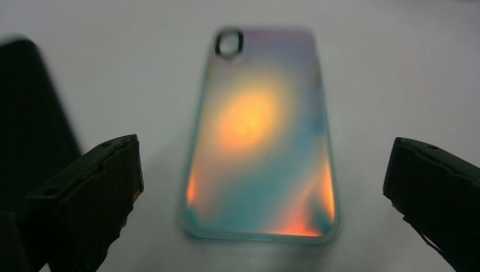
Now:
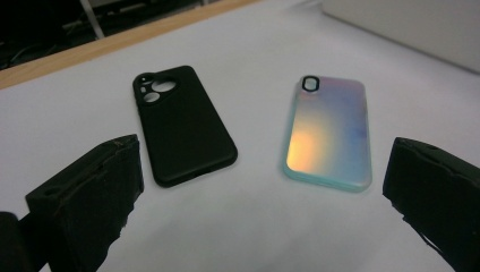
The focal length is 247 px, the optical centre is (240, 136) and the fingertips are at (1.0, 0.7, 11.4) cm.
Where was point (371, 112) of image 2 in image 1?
[329, 81]
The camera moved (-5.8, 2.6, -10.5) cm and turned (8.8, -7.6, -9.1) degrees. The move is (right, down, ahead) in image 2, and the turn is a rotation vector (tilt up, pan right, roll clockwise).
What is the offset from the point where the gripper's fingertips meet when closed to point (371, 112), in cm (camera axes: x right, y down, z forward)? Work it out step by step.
Match in image 1: (329, 81)
Lens distortion: small
Corrected for the turn = (329, 81) rotated by (-8.8, 7.6, 9.1) degrees = (371, 135)
Shift in y = 135 - 112 = 23 px
Pixels from centre = 135 - 136 = -1 px
Depth = (focal length * move down - pixels from centre * move ahead) / shift = (247 * 2.6 - (-1) * (-10.5)) / 23 = (642.2 - 10.5) / 23 = 631.7 / 23 = 27.5 cm
Right of the camera ~ 14.8 cm
Down from the camera ~ -2.7 cm
Offset = (right, down, depth) - fingertips = (14.8, -2.7, 27.5) - (1.0, 0.7, 11.4) = (13.8, -3.4, 16.1) cm
Between the fingers? no
